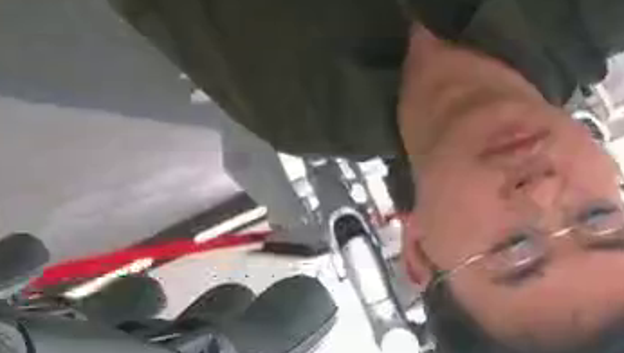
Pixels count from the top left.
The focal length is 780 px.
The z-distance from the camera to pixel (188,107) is 4.19 meters.
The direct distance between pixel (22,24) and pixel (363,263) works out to 1.44 meters.
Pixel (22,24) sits 2.53 meters from the camera.
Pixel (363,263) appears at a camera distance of 1.97 meters.
